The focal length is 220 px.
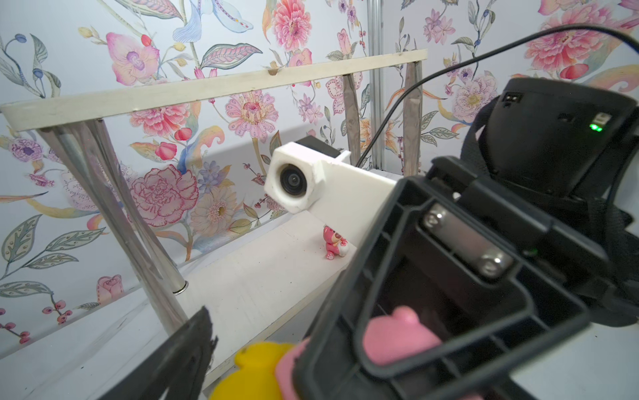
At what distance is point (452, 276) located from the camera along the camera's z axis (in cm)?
7.4

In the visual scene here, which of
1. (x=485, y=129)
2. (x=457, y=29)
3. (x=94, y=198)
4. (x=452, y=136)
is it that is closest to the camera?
(x=485, y=129)

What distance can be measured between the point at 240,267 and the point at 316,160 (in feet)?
1.142

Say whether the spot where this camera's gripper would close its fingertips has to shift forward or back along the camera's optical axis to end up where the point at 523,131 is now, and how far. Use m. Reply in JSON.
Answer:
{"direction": "forward", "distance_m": 0.032}

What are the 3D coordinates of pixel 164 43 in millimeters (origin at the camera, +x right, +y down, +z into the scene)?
(-325, -301, 479)

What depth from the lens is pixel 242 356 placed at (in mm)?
63

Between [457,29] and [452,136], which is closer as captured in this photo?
[457,29]

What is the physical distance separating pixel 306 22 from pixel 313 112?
0.770ft

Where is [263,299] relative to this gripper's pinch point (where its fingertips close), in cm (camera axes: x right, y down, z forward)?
(-7.9, 9.9, 24.7)

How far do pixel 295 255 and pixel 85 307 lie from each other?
49.1 centimetres

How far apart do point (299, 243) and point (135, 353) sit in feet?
1.036

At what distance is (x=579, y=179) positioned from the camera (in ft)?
0.379

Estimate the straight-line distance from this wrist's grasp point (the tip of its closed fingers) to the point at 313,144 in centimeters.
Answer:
9.6

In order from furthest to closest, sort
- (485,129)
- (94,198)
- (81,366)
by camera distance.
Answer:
1. (81,366)
2. (94,198)
3. (485,129)

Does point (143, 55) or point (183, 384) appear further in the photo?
point (143, 55)

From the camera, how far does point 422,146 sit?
2.621 ft

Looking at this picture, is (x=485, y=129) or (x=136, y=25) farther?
(x=136, y=25)

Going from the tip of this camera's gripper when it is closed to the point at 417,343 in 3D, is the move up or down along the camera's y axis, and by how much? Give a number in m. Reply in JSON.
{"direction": "up", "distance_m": 0.017}

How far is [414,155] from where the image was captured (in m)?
0.452

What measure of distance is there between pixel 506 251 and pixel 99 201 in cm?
24.9

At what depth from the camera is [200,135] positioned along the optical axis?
1.845 ft

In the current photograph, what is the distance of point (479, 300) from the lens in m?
0.069

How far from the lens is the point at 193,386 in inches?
3.18

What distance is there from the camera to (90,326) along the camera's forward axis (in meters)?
0.430

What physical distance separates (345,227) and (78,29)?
59.7cm

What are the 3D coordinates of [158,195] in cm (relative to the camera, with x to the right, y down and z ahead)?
(-37.7, 0.2, 53.5)

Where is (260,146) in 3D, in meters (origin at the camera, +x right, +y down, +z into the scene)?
(-0.167, -0.133, 0.665)
